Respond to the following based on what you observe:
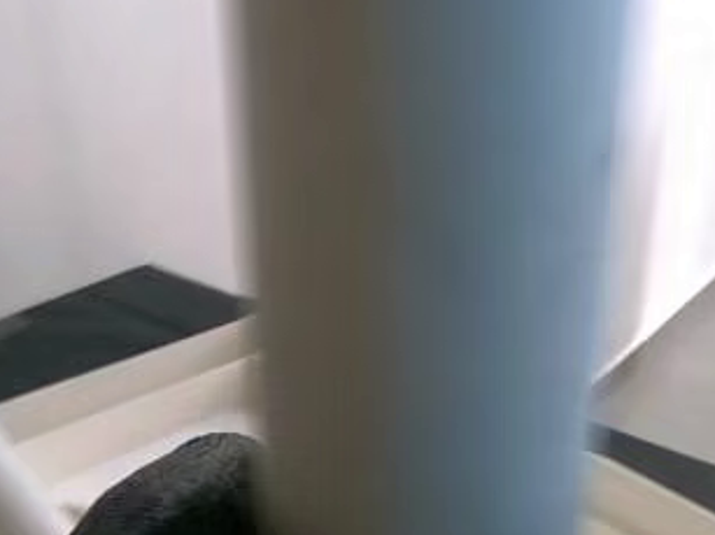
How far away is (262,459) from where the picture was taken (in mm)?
83

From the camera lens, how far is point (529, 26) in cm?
6.3

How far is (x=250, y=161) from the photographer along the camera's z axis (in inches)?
2.91

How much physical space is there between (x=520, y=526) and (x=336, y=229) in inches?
1.13

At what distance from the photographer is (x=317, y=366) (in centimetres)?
7.2

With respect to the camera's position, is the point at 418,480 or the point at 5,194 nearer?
the point at 418,480

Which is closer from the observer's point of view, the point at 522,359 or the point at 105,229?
the point at 522,359

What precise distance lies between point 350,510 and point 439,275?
2.1 centimetres

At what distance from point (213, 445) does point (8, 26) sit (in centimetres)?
76.1

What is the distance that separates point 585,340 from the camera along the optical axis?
0.073 meters

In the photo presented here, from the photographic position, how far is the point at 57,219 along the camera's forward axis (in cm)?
84.5

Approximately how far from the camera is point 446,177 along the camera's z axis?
0.214 feet

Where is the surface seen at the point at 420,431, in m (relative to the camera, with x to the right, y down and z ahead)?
(0.005, 0.012, 0.071)

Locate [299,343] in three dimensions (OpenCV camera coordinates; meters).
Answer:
(-0.004, 0.006, 0.073)

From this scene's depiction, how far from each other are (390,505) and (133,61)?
829mm

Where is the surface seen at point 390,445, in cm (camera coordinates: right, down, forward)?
(0.2, 1.4, 7.2)

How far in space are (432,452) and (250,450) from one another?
0.025 m

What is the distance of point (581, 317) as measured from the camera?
0.072 m

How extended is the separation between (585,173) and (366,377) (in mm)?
22

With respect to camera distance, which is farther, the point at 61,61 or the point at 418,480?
the point at 61,61

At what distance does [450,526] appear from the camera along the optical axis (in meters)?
0.074
